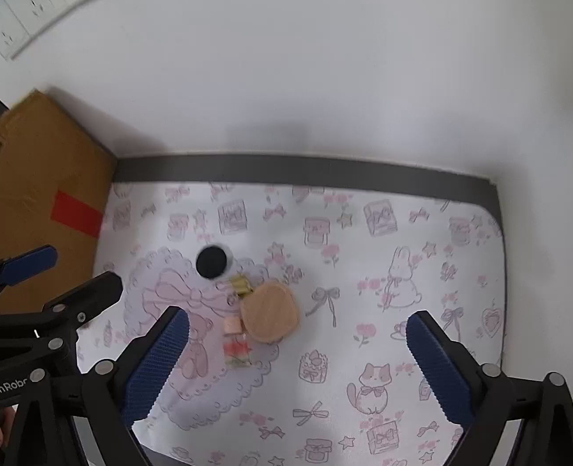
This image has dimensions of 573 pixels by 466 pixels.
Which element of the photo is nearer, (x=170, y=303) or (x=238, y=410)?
(x=238, y=410)

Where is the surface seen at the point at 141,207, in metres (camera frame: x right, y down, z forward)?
(-0.218, -0.039, 0.366)

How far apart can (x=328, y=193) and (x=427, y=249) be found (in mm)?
141

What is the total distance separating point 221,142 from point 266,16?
0.204m

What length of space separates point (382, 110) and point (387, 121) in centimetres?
1.9

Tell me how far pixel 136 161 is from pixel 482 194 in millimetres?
537

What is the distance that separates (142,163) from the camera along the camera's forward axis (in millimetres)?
392

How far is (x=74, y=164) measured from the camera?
0.976 feet

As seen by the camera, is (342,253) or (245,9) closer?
(245,9)

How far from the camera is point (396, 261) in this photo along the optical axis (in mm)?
297

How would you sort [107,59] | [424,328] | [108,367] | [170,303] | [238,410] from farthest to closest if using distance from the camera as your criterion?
[170,303] > [238,410] > [107,59] > [424,328] > [108,367]

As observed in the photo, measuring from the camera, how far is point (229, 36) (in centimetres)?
18.5

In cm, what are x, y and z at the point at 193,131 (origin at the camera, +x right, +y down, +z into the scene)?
(-12.6, -13.5, 33.3)

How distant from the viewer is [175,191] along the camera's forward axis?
0.365 metres

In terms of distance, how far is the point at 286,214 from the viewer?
333mm

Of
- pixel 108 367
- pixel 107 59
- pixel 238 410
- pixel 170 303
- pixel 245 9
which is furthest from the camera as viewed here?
pixel 170 303

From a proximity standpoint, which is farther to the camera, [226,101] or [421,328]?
[226,101]

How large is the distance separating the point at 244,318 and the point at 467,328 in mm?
264

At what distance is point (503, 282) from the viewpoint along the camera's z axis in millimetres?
266

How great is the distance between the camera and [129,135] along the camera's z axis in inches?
13.58

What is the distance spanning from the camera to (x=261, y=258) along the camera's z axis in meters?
0.319

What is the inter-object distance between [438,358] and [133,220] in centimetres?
40.6

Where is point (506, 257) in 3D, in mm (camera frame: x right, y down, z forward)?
(293, 33, 275)
